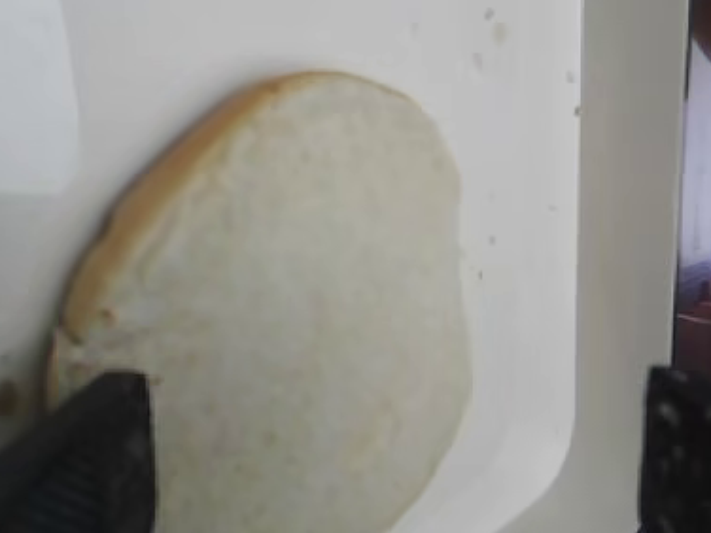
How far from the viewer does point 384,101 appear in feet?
0.53

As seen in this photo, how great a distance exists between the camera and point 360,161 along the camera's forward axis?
6.28 inches

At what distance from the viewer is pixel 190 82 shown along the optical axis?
146 mm

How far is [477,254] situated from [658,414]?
0.336 feet

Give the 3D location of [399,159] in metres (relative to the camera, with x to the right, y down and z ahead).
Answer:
(0.008, -0.019, 0.167)

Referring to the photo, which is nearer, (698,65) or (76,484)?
(76,484)

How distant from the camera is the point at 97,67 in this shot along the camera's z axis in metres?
0.14

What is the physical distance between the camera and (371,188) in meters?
0.16

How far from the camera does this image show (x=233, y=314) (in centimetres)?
14.7

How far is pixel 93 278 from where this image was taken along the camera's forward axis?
0.439 feet

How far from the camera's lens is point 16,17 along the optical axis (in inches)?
4.93

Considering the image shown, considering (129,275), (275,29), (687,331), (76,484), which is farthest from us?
(687,331)

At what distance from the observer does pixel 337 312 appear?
162 mm

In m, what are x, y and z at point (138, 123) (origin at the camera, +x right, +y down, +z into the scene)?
(-0.033, -0.022, 0.141)

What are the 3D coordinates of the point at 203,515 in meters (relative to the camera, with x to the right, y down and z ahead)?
(-0.024, 0.040, 0.152)

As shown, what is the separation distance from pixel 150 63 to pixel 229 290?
37mm

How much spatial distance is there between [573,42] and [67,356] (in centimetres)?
14.8

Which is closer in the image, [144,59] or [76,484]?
[76,484]

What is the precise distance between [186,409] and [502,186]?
100mm

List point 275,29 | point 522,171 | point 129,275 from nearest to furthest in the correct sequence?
point 129,275 → point 275,29 → point 522,171

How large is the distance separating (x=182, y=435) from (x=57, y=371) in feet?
0.07

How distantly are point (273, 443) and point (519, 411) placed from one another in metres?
0.10

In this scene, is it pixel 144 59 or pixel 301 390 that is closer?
pixel 144 59
